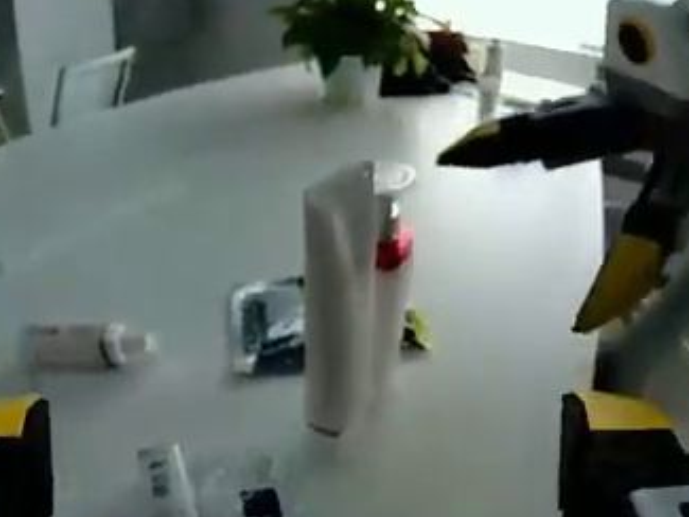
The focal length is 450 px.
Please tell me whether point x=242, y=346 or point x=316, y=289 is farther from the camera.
point x=242, y=346

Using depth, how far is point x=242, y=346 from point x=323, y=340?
16.2 cm

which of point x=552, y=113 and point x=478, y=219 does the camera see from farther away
point x=478, y=219

